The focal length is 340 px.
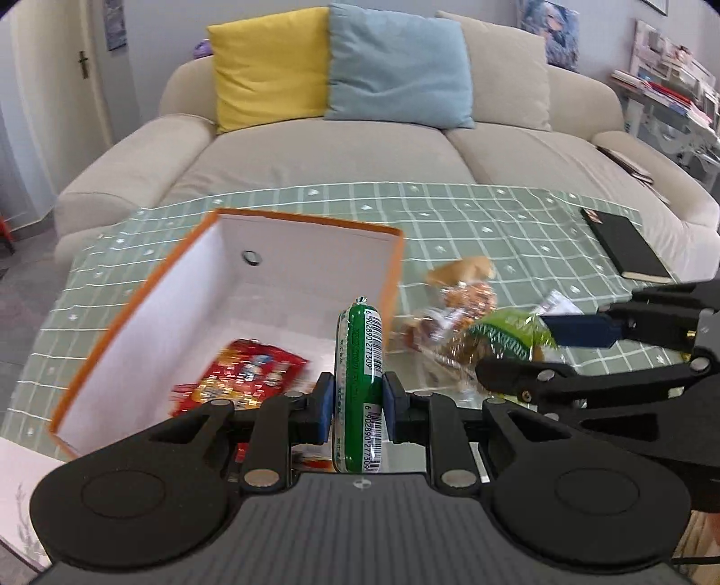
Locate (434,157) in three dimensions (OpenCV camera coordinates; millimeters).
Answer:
(170, -332, 716)

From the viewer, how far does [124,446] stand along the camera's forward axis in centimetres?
6.1

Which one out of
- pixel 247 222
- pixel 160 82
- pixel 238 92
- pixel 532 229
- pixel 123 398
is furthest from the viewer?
pixel 160 82

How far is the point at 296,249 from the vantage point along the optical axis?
364 millimetres

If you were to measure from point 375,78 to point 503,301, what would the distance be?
782 millimetres

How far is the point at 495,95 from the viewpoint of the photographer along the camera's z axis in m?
0.89

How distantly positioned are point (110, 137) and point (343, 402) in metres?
3.07

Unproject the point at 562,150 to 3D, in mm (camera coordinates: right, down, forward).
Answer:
(603, -453, 806)

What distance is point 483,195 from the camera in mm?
612

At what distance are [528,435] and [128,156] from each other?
978mm

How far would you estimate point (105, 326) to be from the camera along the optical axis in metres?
0.37

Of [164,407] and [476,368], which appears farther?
[164,407]

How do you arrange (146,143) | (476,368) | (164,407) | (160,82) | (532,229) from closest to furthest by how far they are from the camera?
(476,368) → (164,407) → (532,229) → (146,143) → (160,82)

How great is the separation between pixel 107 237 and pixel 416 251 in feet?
1.96

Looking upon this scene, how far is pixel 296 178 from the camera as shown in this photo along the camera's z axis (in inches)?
25.00

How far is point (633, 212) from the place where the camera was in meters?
0.63

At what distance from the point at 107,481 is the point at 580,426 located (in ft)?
0.42

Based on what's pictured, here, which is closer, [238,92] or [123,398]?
[123,398]

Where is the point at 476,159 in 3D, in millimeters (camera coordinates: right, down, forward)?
(280, -347, 736)

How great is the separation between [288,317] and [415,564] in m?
0.36

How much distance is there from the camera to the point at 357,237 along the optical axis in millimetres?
332

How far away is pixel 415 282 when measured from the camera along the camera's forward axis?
43.2 centimetres
